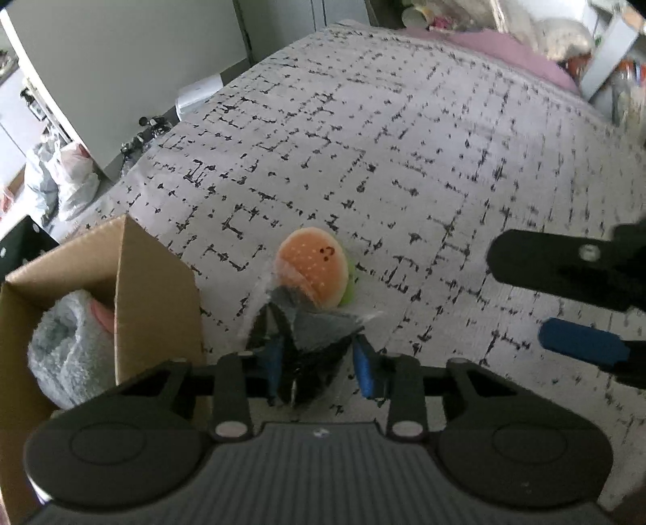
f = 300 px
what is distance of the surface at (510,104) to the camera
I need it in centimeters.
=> 26.7 cm
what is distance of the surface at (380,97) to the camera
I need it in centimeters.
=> 28.7 cm
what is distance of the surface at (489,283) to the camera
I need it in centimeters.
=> 17.9 cm
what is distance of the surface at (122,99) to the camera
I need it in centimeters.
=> 85.1 cm
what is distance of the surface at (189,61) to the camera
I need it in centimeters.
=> 99.0 cm
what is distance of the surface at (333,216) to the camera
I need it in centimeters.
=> 22.7 cm
